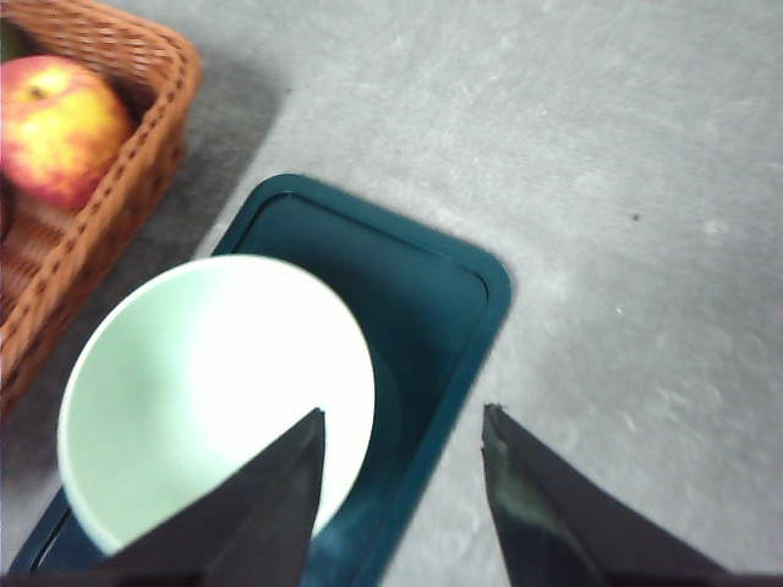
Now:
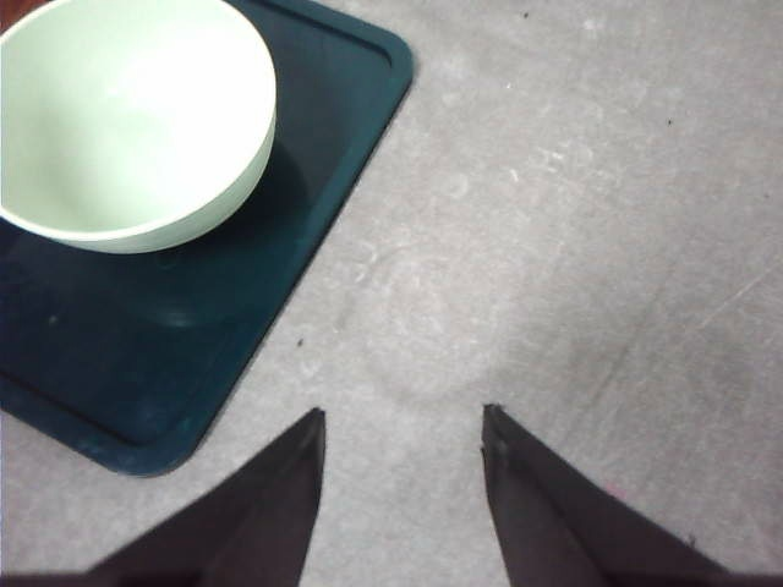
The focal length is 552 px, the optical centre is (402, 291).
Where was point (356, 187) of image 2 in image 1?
[453, 436]
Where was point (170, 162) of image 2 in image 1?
[264, 412]
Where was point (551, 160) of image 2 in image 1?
[672, 405]
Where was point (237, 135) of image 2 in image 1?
[330, 388]
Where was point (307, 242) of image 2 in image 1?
[404, 511]
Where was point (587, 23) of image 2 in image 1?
[709, 226]
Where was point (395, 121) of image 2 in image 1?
[493, 354]
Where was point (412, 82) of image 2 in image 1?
[510, 305]
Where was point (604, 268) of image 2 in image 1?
[739, 548]
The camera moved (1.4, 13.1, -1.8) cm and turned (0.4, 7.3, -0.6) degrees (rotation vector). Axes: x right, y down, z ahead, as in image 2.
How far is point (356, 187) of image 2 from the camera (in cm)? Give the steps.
Match in image 1: (453, 436)
Lens distortion: small
Without the rotation = (453, 436) rotated by (-0.4, -7.3, 0.6) degrees = (381, 440)
Parallax in y = 440 − 187 = 253 px
Pixels from centre = 440 − 291 = 149 px
Depth = (focal length × move down − pixels from centre × move ahead) ÷ parallax = (552 × 13.1 − 149 × (-1.8)) ÷ 253 = (7231.2 − (-268.2)) ÷ 253 = 7499.4 ÷ 253 = 29.6 cm
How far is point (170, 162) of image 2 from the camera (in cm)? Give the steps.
Match in image 1: (264, 412)
Lens distortion: small
Without the rotation = (264, 412) rotated by (-0.4, -7.3, 0.6) degrees = (185, 419)
Parallax in y = 419 − 162 = 257 px
Pixels from centre = 419 − 291 = 128 px
Depth = (focal length × move down − pixels from centre × move ahead) ÷ parallax = (552 × 13.1 − 128 × (-1.8)) ÷ 257 = (7231.2 − (-230.4)) ÷ 257 = 7461.6 ÷ 257 = 29.0 cm
